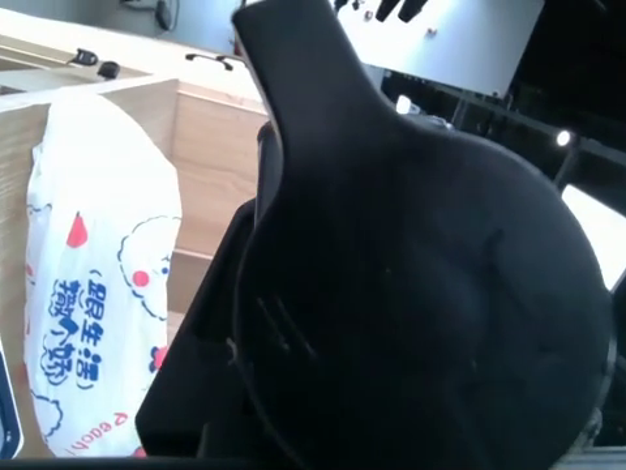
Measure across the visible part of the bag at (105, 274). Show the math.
Real size ≈ 11.4 cm
Endpoints: (27, 273), (169, 276)
Size in pixels = √((169 - 27)² + (276 - 273)²) = 142 px
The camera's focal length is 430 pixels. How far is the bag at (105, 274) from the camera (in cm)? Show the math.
Distance = focal length × real size / size in pixels = 430 × 11.4 / 142 = 34.5 cm
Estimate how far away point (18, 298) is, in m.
0.38
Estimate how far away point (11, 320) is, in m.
0.37
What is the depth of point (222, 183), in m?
0.81
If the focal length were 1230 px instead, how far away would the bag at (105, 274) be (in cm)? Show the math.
Distance = focal length × real size / size in pixels = 1230 × 11.4 / 142 = 98.7 cm
